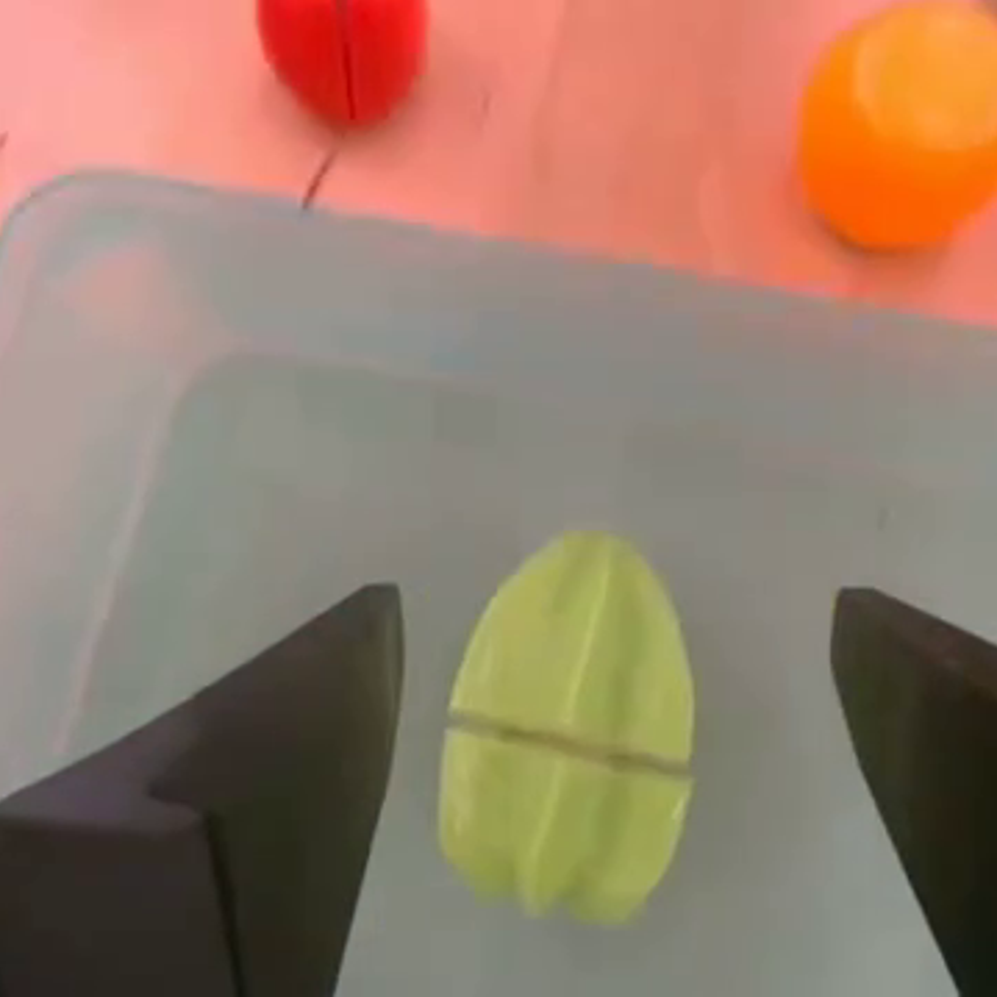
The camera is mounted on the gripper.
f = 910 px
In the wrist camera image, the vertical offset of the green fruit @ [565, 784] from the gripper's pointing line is 0.06 meters down.
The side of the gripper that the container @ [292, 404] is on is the left.
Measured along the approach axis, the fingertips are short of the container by 0.13 meters.
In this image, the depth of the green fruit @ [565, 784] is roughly 0.17 meters.
